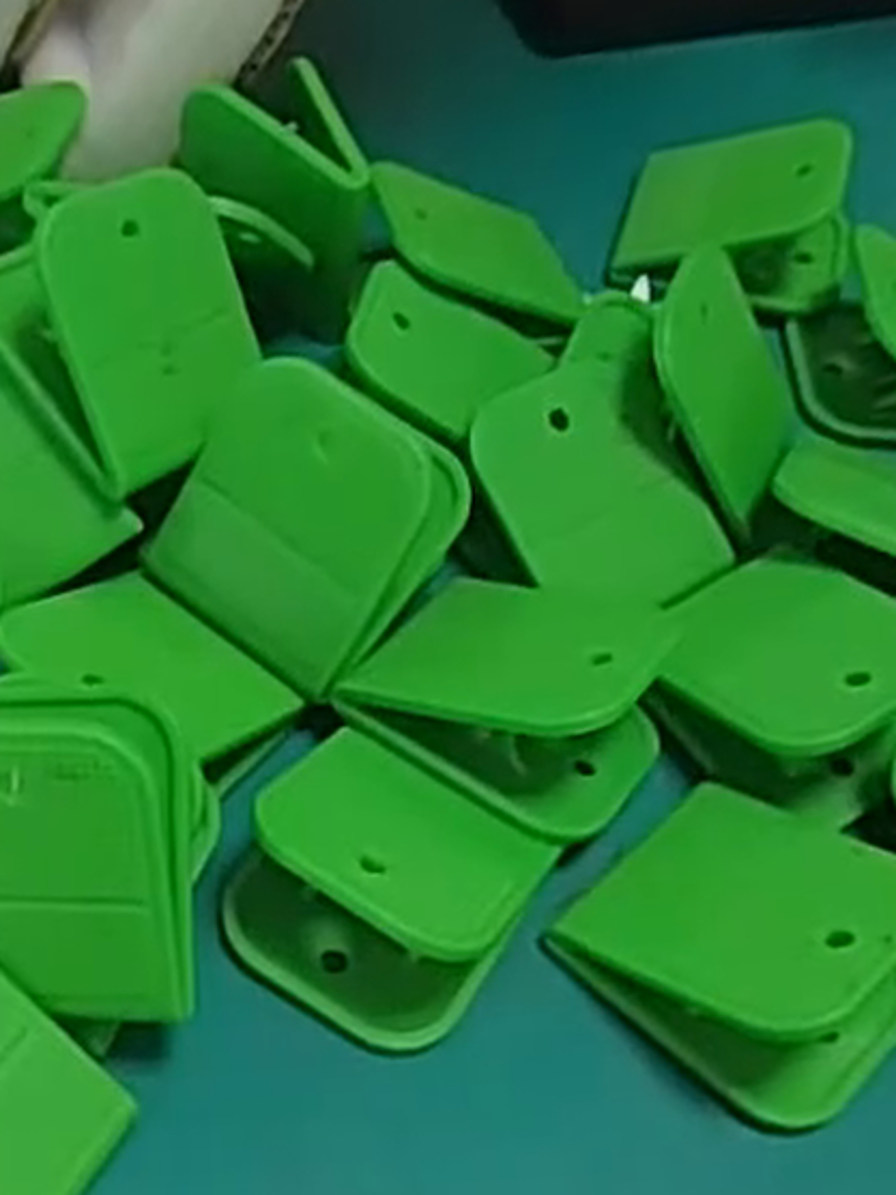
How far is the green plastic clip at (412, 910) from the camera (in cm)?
30.0
